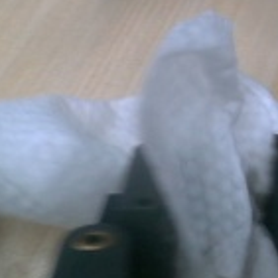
I need to know which is nearer the camera, pixel x=70, y=103 or pixel x=97, y=20.
Pixel x=70, y=103 sits closer.
Tell me how far into the scene pixel x=83, y=158 sits, measured from the camera.
0.091 metres.
How far is pixel x=223, y=261 to pixel x=202, y=168?
I'd say 0.018 metres.
What depth does the camera see pixel x=111, y=174 at?
It's about 0.091 metres away.
Estimate the true distance between pixel x=196, y=12 and pixel x=97, y=20.
Close to 0.033 metres.
Which of the two, pixel x=196, y=12 or pixel x=202, y=168, is further from the camera?
Pixel x=196, y=12 is farther.
What's the depth to pixel x=223, y=261?
The camera is 0.080 metres from pixel x=223, y=261.
